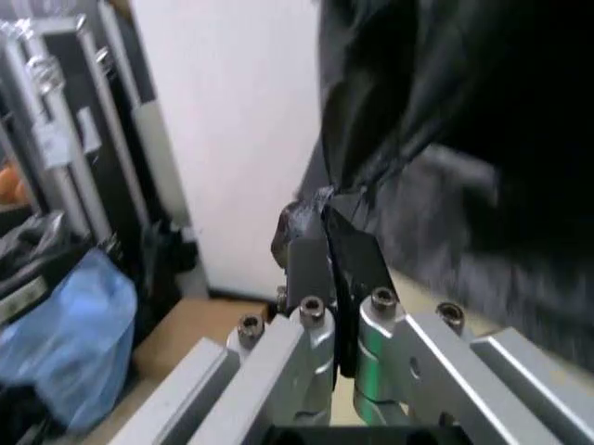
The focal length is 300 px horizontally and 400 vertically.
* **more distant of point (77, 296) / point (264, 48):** Point (77, 296).
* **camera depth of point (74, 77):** 96.5 cm.
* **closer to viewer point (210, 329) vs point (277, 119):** Point (277, 119).
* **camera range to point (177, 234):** 127.0 cm.
